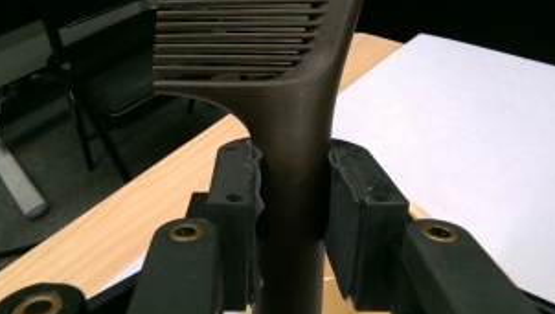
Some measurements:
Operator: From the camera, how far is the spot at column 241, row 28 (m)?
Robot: ~0.099 metres.
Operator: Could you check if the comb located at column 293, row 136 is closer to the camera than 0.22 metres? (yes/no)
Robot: Yes.
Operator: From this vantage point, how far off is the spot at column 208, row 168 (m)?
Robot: ~0.392 metres.
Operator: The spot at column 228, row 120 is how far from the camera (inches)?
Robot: ~17.3 inches.
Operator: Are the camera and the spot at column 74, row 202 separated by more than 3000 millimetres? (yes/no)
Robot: No.
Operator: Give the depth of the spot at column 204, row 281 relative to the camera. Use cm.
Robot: ~6.1 centimetres.
